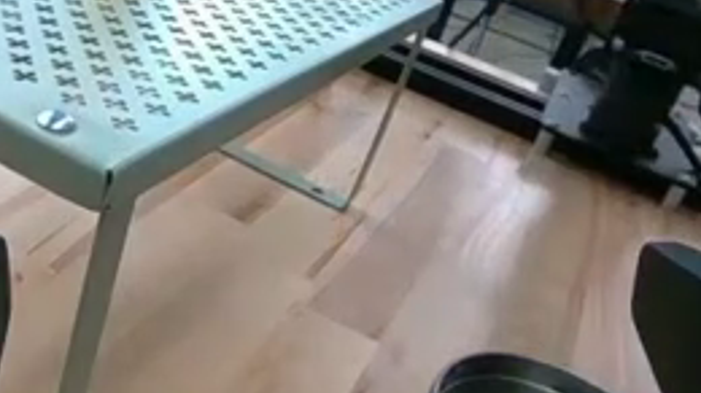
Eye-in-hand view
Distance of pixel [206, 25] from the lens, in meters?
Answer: 0.308 meters
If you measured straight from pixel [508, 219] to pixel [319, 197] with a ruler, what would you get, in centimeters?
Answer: 13.9 centimeters
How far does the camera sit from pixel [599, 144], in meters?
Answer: 0.743 meters
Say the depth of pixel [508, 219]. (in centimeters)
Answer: 59.5 centimeters
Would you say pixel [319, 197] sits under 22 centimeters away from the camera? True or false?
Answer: false
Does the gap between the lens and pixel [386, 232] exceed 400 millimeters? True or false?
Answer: true
